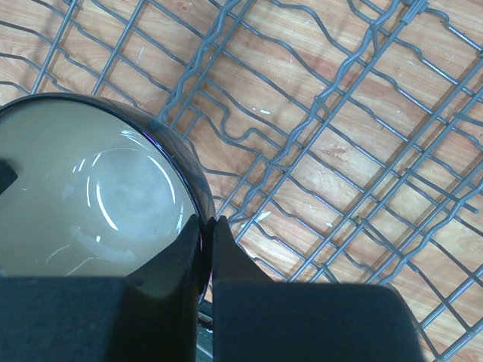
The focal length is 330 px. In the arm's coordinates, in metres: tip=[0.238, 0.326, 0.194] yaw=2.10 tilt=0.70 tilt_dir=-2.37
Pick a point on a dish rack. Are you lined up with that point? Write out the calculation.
Dish rack: at (280, 143)
Going straight down, the gripper lands at: (251, 167)
Gap right in the image ≈ 0.027 m
Gap up in the image ≈ 0.022 m
Image right, in the arm's axes = (cos(yaw), sin(yaw)) = (cos(2.10), sin(2.10)) = (-0.505, 0.863)
Image up, in the arm's axes = (-sin(yaw), cos(yaw)) = (-0.863, -0.505)
Move = gap right · image right + gap up · image up = 0.027 · (-0.505, 0.863) + 0.022 · (-0.863, -0.505) = (-0.033, 0.012) m
New position = tip + move = (0.238, 0.326) + (-0.033, 0.012) = (0.205, 0.338) m
Distance to move = √((-0.033)² + 0.012²) = 0.035 m
Lined up (within 0.02 m)? 0.035 ≥ 0.02, so no
